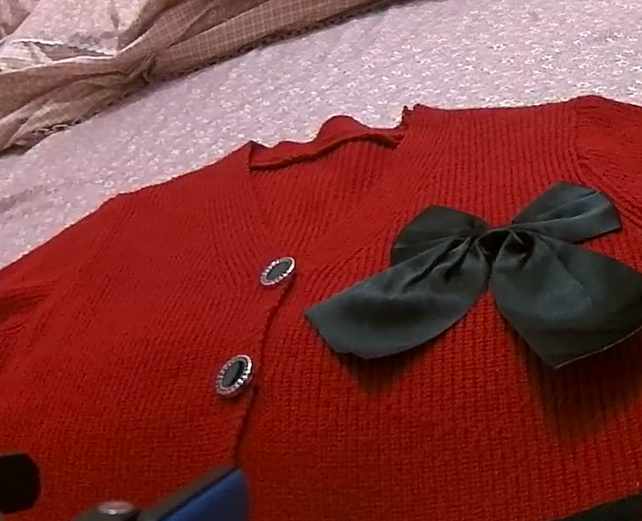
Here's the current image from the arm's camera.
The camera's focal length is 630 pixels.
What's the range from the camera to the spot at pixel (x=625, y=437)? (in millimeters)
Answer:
203 mm
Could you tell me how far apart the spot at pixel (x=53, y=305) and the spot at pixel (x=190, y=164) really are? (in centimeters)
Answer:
20.0 cm
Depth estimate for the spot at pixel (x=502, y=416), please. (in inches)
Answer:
9.1 in
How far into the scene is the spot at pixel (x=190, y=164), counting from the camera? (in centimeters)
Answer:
55.1 cm
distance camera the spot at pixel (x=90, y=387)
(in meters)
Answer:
0.322 m
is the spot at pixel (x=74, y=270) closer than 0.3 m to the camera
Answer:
No
